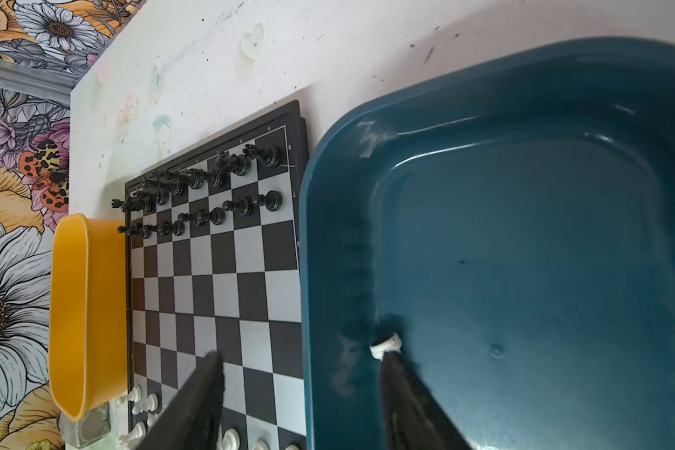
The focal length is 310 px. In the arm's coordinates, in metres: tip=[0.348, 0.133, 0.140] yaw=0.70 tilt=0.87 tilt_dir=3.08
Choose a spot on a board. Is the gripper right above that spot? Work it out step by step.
Board: pixel (212, 281)
Spot straight below the gripper: (432, 293)
Offset right in the image ≈ -0.199 m
Offset up in the image ≈ -0.013 m (measured parallel to the ground, though from here the point appears above the landing spot)
Image right, in the arm's axes = (cos(yaw), sin(yaw)) = (cos(0.70), sin(0.70)) = (0.765, 0.644)
Image up, in the arm's axes = (-sin(yaw), cos(yaw)) = (-0.644, 0.765)
Move = offset right × image right + offset up × image up = -0.199 × (0.765, 0.644) + (-0.013) × (-0.644, 0.765) = (-0.144, -0.138) m
Goal = tip + move = (0.348, 0.133) + (-0.144, -0.138) = (0.204, -0.005) m
Distance to move = √((-0.144)² + (-0.138)²) = 0.199 m
Lined up (within 0.02 m)? 0.199 ≥ 0.02, so no
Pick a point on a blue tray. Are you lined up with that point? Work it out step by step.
Blue tray: pixel (528, 201)
Spot straight below the gripper: (432, 293)
Offset right in the image ≈ 0.050 m
Offset up in the image ≈ 0.050 m
Image right, in the arm's axes = (cos(yaw), sin(yaw)) = (cos(0.70), sin(0.70)) = (0.765, 0.644)
Image up, in the arm's axes = (-sin(yaw), cos(yaw)) = (-0.644, 0.765)
Move = offset right × image right + offset up × image up = 0.050 × (0.765, 0.644) + 0.050 × (-0.644, 0.765) = (0.006, 0.070) m
Goal = tip + move = (0.348, 0.133) + (0.006, 0.070) = (0.354, 0.203) m
Distance to move = √(0.006² + 0.070²) = 0.070 m
Lined up (within 0.02 m)? 0.070 ≥ 0.02, so no
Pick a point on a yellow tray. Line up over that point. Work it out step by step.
Yellow tray: pixel (87, 295)
Spot straight below the gripper: (432, 293)
Offset right in the image ≈ -0.392 m
Offset up in the image ≈ -0.043 m
Image right, in the arm's axes = (cos(yaw), sin(yaw)) = (cos(0.70), sin(0.70)) = (0.765, 0.644)
Image up, in the arm's axes = (-sin(yaw), cos(yaw)) = (-0.644, 0.765)
Move = offset right × image right + offset up × image up = -0.392 × (0.765, 0.644) + (-0.043) × (-0.644, 0.765) = (-0.272, -0.285) m
Goal = tip + move = (0.348, 0.133) + (-0.272, -0.285) = (0.076, -0.152) m
Distance to move = √((-0.272)² + (-0.285)²) = 0.394 m
Lined up before the move (within 0.02 m)? 0.394 ≥ 0.02, so no
